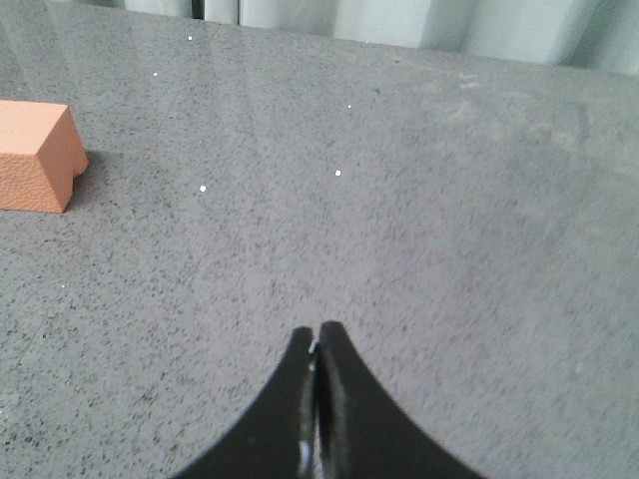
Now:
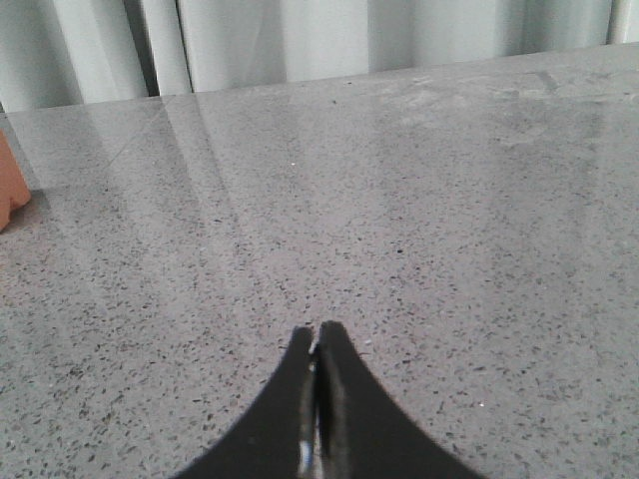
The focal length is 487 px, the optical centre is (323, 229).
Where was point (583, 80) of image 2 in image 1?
[616, 133]
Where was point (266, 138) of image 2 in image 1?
[307, 132]
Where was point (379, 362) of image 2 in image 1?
hidden
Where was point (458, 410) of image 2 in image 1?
out of view
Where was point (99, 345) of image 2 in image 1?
[163, 375]
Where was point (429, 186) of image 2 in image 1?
[442, 252]
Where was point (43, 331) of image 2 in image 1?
[118, 348]
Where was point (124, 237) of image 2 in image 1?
[177, 245]
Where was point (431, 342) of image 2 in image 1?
hidden
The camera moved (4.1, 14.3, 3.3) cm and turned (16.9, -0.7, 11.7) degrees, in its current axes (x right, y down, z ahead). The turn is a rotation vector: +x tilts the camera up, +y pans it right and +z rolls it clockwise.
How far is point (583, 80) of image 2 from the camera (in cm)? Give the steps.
Match in image 1: (616, 133)
Lens distortion: small
Corrected for the turn = (616, 133) rotated by (-16.9, 0.7, -11.7) degrees = (604, 220)
Parallax in y = 220 - 80 = 140 px
Pixels from centre = 220 - 229 = -9 px
Depth = (focal length · move down - pixels from centre · move ahead) / parallax = (487 · 14.3 - (-9) · 3.3) / 140 = (6964.1 - (-29.7)) / 140 = 6993.8 / 140 = 50.0 cm
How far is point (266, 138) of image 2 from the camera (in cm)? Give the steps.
Match in image 1: (307, 132)
Lens distortion: small
Corrected for the turn = (307, 132) rotated by (-16.9, 0.7, -11.7) degrees = (309, 281)
Parallax in y = 281 - 138 = 143 px
Pixels from centre = 281 - 229 = 52 px
Depth = (focal length · move down - pixels from centre · move ahead) / parallax = (487 · 14.3 - 52 · 3.3) / 143 = (6964.1 - 171.6) / 143 = 6792.5 / 143 = 47.5 cm
